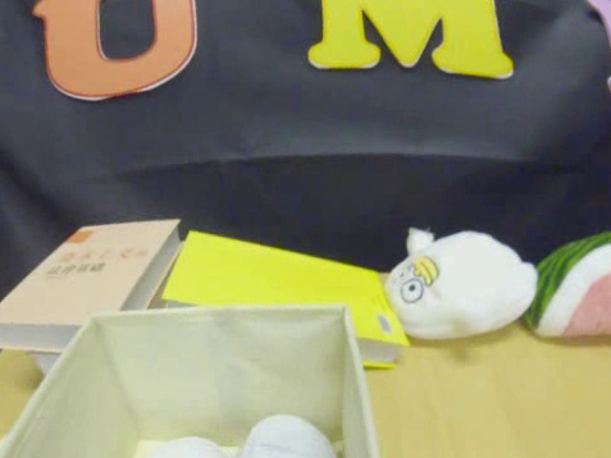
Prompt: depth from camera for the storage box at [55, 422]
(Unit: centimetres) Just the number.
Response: 17.7

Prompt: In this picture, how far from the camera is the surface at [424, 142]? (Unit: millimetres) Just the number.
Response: 655

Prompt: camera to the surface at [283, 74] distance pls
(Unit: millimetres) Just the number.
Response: 613

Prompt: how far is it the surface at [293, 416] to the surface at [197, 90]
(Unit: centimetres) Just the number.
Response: 56.1

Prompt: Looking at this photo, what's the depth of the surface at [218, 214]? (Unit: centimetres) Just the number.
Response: 68.6

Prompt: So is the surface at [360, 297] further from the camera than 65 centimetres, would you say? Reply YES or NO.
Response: NO

